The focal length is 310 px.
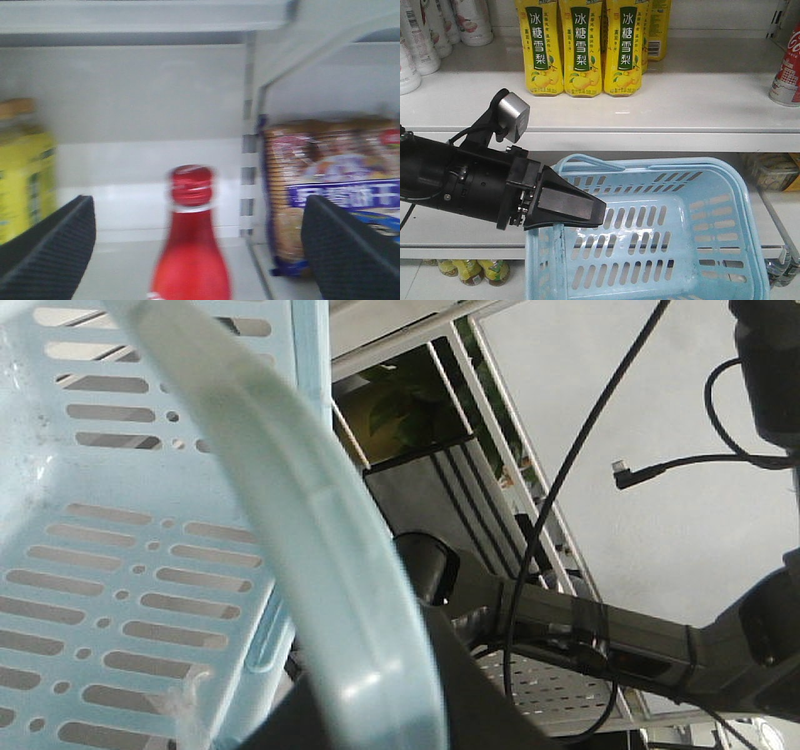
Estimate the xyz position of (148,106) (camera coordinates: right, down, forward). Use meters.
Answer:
(-0.075, -0.046, 0.423)

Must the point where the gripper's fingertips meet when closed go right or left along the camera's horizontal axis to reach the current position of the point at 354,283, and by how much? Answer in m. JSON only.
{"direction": "right", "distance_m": 0.038}

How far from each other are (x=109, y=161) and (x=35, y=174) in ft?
0.333

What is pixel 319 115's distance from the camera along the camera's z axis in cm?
43.9

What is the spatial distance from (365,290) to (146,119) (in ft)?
1.238

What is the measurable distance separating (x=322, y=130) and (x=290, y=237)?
136mm

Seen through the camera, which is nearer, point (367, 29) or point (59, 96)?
point (367, 29)

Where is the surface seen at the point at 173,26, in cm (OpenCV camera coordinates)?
(-2.4, -9.0, 24.6)

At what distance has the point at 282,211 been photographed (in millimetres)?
377

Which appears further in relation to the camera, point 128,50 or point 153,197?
point 153,197

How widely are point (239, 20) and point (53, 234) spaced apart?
217 millimetres

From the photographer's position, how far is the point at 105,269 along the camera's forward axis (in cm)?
40.1

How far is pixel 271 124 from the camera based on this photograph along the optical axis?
392 millimetres

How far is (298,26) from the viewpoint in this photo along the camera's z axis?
0.247 metres

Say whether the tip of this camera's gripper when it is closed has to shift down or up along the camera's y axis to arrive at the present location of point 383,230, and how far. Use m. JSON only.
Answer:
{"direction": "down", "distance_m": 0.061}

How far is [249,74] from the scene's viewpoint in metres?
0.421

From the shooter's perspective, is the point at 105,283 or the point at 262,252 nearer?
the point at 105,283

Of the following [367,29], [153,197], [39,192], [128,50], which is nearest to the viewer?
[367,29]

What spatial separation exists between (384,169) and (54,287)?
1.276 feet

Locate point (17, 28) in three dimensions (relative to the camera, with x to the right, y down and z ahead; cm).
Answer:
(-13.8, -8.4, 23.1)

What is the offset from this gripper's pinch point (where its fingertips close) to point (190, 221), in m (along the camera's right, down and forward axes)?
(-0.007, 0.016, 0.056)

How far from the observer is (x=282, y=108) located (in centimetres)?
43.3

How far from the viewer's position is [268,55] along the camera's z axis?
33.3 centimetres

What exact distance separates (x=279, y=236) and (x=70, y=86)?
32.8 cm

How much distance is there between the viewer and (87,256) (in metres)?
0.111

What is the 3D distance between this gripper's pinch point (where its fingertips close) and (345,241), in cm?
5.2

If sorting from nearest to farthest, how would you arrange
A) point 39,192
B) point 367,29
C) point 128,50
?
point 367,29
point 39,192
point 128,50
